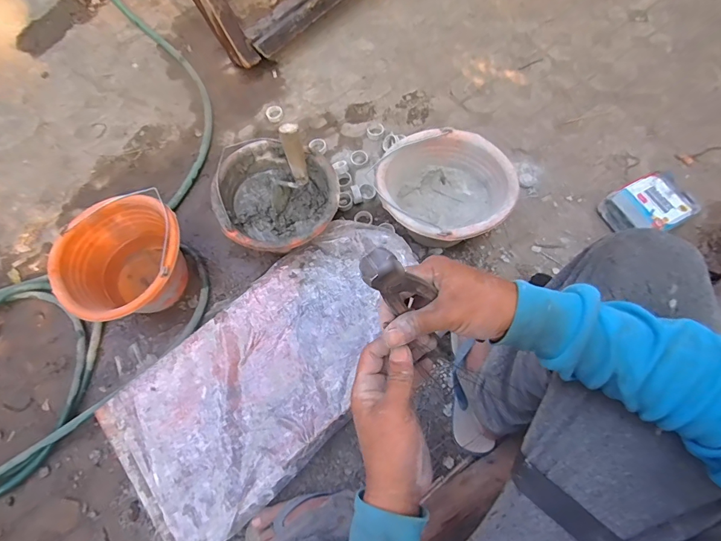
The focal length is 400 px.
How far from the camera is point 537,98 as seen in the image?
40.80 inches

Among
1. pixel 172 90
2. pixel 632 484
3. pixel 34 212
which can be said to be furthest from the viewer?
pixel 172 90

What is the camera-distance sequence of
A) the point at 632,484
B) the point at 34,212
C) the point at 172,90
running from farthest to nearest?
the point at 172,90
the point at 34,212
the point at 632,484

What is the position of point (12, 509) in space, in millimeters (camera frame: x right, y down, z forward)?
(-658, 453, 748)

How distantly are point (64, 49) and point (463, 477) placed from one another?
5.132ft

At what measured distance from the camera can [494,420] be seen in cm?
65.5

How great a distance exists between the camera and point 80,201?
0.996m

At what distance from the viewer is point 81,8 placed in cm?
125.2

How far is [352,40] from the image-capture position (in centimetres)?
114.2

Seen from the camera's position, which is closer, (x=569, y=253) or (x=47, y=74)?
(x=569, y=253)

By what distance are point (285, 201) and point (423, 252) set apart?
1.056 ft

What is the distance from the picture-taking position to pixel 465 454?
0.735m

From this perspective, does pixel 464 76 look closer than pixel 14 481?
No

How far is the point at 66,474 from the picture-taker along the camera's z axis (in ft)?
2.512

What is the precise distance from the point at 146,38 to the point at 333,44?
0.565m

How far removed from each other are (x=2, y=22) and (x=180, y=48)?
0.630m

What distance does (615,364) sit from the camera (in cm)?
31.5

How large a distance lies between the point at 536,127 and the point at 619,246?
73.5 centimetres

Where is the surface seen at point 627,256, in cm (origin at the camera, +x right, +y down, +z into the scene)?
(25.5, -1.3, 37.7)

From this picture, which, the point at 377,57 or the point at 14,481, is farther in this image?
the point at 377,57

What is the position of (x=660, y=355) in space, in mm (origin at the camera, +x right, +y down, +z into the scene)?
(236, 67, 311)

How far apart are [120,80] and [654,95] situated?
1455 millimetres

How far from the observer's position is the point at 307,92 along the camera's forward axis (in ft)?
3.545
